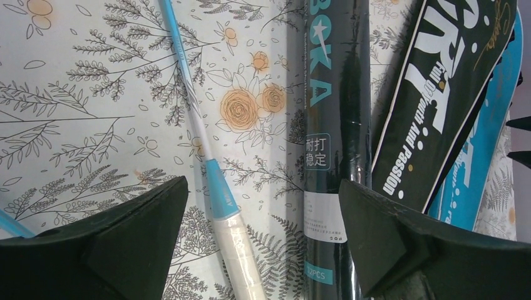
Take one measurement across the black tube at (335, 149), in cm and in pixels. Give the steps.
Physical size: about 6.0 cm
Edges: (306, 149), (370, 150)
Size in the image = sqrt((370 - 306)^2 + (150 - 149)^2) = 64 px
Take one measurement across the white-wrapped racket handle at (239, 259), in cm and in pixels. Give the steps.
Physical size: about 2.4 cm
Edges: (225, 264), (253, 255)
Size in the image = sqrt((253 - 225)^2 + (264 - 255)^2) = 29 px
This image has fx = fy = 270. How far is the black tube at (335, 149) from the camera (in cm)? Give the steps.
Depth = focal length * physical size / size in the image = 270 * 6.0 / 64 = 25.3 cm
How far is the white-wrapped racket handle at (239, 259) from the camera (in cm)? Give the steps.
Depth = focal length * physical size / size in the image = 270 * 2.4 / 29 = 22.3 cm
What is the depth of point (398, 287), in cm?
8.5
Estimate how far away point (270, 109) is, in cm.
27.2
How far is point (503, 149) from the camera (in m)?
0.614
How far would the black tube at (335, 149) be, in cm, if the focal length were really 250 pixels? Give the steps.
Depth = focal length * physical size / size in the image = 250 * 6.0 / 64 = 23.4 cm
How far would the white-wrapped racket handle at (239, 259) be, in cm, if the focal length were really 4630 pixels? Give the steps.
Depth = focal length * physical size / size in the image = 4630 * 2.4 / 29 = 383.2 cm
